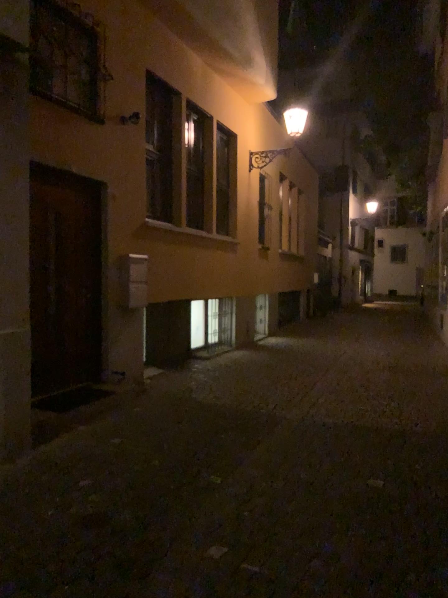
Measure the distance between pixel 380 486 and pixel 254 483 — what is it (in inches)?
35.3

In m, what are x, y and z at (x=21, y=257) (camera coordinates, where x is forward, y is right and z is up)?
(3.91, -1.58, 0.28)

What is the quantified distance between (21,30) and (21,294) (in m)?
2.03

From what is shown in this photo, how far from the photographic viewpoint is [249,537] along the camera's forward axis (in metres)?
2.90

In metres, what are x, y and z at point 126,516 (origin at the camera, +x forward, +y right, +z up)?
(3.09, -0.60, -1.38)

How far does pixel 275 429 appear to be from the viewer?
15.8 ft

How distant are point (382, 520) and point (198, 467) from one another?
1.43 metres

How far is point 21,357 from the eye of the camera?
389 cm

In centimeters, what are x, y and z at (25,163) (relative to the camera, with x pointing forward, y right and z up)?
(391, -154, 101)

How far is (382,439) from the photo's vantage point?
4.55 m

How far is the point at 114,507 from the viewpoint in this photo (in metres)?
3.20

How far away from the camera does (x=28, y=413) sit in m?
3.98

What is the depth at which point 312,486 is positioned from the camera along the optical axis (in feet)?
11.8

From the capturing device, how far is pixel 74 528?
293cm

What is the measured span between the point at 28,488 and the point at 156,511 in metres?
0.91

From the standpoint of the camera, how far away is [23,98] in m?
3.72
